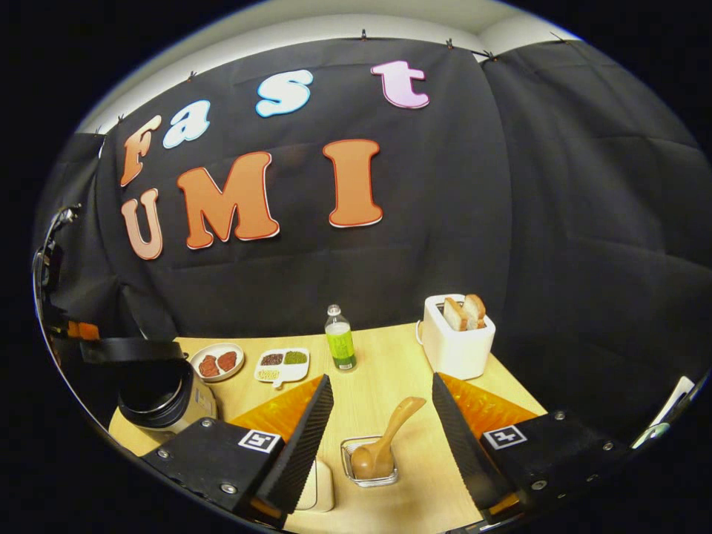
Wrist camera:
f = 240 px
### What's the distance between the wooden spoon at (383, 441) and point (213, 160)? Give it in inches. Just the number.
36.0

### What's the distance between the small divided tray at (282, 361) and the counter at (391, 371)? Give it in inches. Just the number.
11.8

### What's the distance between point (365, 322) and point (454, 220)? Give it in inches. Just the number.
19.2

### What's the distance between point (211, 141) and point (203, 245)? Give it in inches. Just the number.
16.3

